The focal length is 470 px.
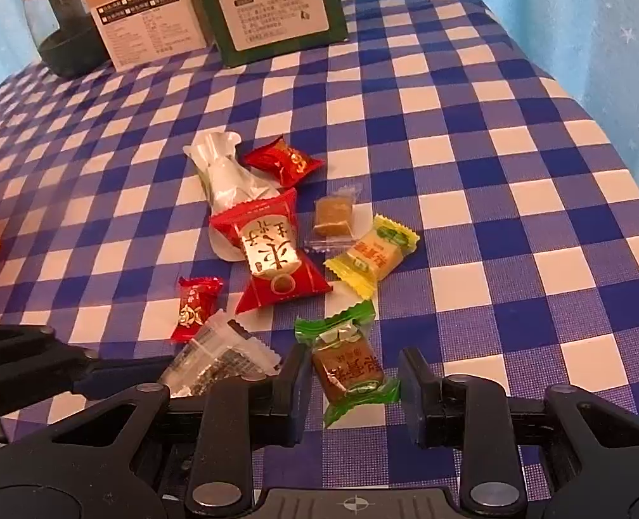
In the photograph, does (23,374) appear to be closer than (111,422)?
No

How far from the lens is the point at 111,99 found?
1.538ft

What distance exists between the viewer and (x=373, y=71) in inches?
14.57

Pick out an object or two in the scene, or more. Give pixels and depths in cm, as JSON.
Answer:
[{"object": "table", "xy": [484, 161], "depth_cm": 28.3}, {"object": "green candy", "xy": [350, 367], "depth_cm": 14.4}]

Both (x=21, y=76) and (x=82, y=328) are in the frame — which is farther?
(x=21, y=76)

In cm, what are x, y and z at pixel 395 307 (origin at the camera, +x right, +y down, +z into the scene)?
(3.7, 2.4, 23.3)

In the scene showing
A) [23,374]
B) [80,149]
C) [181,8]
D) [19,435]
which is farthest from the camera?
[181,8]

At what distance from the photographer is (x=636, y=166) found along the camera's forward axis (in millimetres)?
719

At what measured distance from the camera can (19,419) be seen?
23.8 cm

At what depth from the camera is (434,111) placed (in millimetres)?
319

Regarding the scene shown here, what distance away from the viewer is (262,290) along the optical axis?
235 mm

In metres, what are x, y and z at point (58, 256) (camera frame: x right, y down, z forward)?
(-0.200, 0.000, 0.322)

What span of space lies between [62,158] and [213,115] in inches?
6.58

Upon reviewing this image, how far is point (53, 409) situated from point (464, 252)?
0.252 m

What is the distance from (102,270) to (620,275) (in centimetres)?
31.6

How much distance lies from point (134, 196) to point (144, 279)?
89mm

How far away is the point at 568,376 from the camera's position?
186 mm

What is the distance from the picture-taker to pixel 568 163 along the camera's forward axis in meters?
0.265
